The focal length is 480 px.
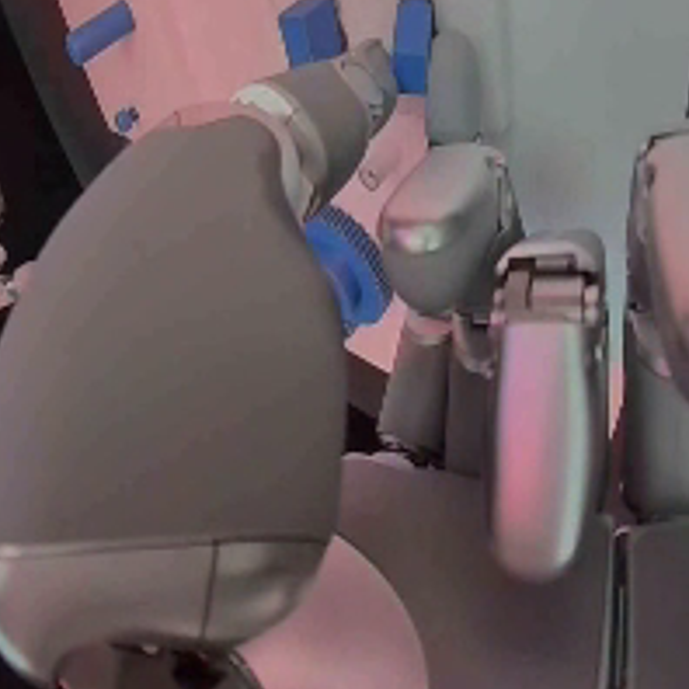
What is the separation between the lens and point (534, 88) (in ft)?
0.395

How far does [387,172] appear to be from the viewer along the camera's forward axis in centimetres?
17.4

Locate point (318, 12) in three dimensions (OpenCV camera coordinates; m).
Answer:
(-0.009, -0.082, 0.129)

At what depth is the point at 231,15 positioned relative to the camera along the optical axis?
17.2cm

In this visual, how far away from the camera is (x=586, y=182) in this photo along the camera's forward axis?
130 mm

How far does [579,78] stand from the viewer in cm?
11.0

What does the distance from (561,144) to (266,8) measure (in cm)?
11.5

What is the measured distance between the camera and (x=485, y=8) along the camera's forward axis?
0.108 meters

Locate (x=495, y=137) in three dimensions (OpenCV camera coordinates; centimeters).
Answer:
(4.9, -5.1, 13.8)

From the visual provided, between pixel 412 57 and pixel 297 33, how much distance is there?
3.9 cm

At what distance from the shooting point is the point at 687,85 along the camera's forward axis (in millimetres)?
93

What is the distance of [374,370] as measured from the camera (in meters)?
0.310

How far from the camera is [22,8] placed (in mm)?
360

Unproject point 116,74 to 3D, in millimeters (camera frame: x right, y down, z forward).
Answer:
(-151, -132, 261)
